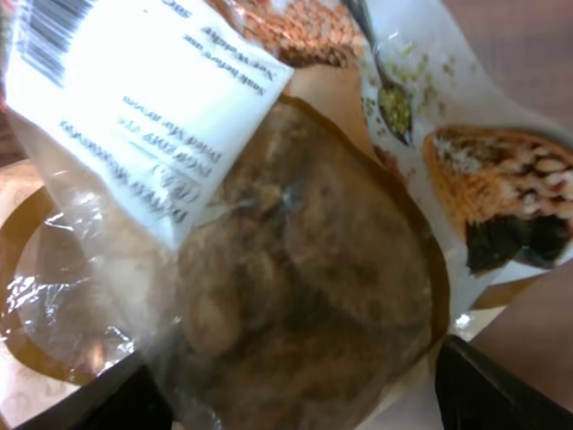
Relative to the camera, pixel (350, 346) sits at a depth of 90 mm.
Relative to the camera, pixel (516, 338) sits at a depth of 97 mm.
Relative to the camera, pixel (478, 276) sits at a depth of 95 mm.
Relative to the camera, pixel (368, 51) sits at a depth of 92 mm.
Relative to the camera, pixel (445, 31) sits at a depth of 94 mm.
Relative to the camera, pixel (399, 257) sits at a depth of 92 mm.
